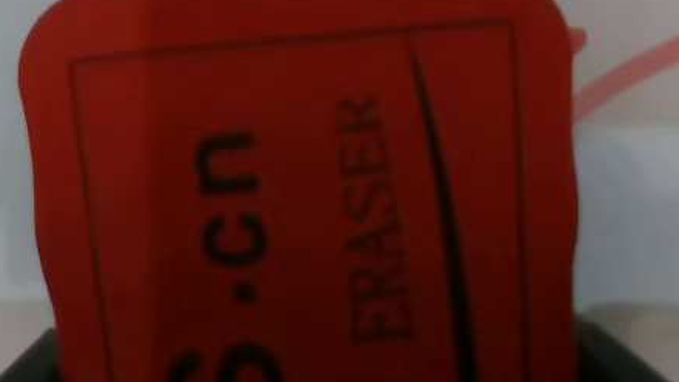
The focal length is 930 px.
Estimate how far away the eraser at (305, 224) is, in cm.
8.5
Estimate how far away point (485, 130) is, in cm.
8.5
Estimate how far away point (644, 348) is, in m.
0.116
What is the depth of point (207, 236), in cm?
8.5
